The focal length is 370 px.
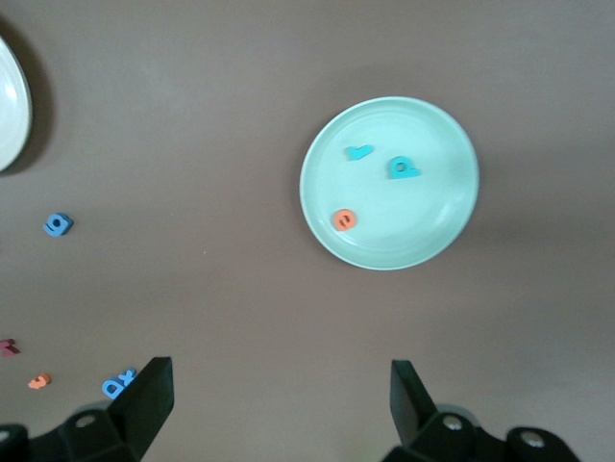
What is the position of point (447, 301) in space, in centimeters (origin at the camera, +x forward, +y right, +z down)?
(48.3, 17.9, 9.0)

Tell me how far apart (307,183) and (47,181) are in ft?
1.088

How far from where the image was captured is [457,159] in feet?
1.357

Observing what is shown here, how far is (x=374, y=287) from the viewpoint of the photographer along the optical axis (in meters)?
0.483

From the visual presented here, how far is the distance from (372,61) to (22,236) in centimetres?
49.8

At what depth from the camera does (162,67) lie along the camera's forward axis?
0.416 meters

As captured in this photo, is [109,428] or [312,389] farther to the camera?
[312,389]

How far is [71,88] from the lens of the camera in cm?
42.9

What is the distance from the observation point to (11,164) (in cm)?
46.1

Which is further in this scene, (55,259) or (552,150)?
(55,259)

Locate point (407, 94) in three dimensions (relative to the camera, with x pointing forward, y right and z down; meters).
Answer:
(0.410, 0.108, -0.152)

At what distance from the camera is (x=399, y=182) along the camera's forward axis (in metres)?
0.436

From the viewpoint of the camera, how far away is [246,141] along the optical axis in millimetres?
437

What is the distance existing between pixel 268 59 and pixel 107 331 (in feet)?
1.420

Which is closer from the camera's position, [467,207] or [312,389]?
[467,207]

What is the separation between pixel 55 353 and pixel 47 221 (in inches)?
8.31

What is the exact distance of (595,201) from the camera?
431mm

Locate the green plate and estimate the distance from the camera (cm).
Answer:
(437, 226), 44.2 cm
